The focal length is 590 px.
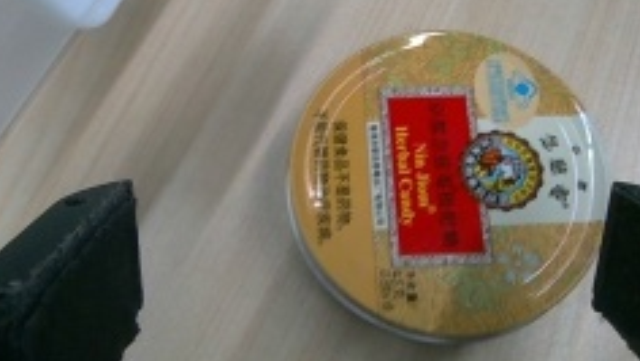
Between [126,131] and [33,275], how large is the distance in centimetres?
9.4

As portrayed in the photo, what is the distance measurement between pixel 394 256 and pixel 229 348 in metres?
0.047

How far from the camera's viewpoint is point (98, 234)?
0.263 ft

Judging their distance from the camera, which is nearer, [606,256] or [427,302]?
[606,256]

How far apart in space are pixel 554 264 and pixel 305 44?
88 mm

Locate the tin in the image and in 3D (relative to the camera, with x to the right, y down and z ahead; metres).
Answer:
(448, 177), at (0.028, -0.001, 0.127)

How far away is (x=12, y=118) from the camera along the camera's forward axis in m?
0.158

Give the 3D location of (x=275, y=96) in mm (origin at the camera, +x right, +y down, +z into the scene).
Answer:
(-12, -23, 160)

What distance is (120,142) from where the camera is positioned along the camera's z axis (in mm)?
156

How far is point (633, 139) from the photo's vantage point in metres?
0.156

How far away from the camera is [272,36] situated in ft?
0.543

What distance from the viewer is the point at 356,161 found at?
12.8 centimetres

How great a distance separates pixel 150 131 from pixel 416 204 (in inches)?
2.95

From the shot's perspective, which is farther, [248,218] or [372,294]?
[248,218]

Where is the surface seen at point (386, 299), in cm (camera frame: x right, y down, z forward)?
(1.3, 2.4, 11.9)

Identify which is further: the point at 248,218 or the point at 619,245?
the point at 248,218

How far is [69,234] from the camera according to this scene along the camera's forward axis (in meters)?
0.077

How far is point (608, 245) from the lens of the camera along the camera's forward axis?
0.093 m
